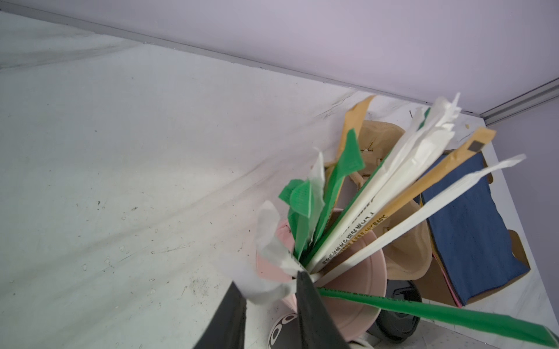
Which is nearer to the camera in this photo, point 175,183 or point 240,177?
point 175,183

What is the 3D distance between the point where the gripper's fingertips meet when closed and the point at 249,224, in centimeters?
17.1

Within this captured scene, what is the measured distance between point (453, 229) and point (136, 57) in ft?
1.738

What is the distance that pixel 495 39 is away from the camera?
0.340 meters

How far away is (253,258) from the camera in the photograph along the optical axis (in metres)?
0.253

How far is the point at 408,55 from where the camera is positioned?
362mm

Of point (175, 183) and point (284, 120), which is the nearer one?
point (175, 183)

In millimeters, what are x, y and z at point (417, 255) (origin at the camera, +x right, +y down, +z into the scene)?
(187, 102, 257)

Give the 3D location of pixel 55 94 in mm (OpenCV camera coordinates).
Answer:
(-263, -87, 233)

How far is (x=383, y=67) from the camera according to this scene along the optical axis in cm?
38.6

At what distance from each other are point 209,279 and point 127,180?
0.481 feet

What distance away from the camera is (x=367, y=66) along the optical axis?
38.5 cm

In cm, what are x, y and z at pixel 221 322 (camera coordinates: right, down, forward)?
(-1.8, 4.6, 6.4)

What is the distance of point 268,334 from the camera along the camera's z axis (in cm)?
23.4

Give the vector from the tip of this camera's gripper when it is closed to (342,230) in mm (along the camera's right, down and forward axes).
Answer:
(53, -7, 59)

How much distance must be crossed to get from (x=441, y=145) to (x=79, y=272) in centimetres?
31.7

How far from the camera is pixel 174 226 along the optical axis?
0.234 m

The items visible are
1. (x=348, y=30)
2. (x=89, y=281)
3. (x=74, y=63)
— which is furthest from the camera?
(x=348, y=30)

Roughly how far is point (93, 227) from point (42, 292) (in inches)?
2.45

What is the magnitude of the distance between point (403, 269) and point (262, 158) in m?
0.232

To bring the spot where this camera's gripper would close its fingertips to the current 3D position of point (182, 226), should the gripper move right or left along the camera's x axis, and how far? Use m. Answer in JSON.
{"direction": "left", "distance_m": 0.112}

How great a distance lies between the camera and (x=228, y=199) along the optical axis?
0.860 feet

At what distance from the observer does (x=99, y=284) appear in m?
0.199

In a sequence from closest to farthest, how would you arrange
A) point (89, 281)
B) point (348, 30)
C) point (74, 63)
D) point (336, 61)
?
point (89, 281) < point (74, 63) < point (348, 30) < point (336, 61)

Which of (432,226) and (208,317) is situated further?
(432,226)

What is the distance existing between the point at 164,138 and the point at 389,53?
0.401 metres

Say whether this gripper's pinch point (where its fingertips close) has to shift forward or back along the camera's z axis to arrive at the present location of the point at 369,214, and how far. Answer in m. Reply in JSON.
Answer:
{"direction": "forward", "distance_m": 0.047}
